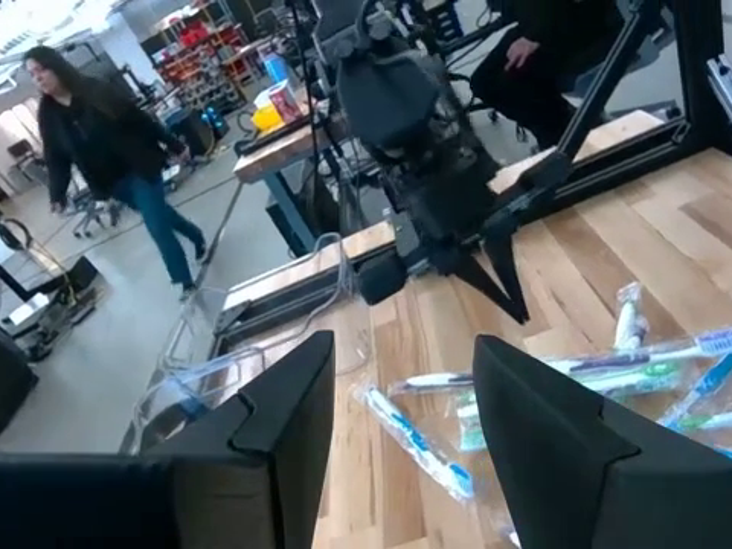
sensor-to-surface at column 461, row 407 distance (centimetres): 48
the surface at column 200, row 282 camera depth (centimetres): 341
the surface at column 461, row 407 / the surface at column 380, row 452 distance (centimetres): 9
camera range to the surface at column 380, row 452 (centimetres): 49
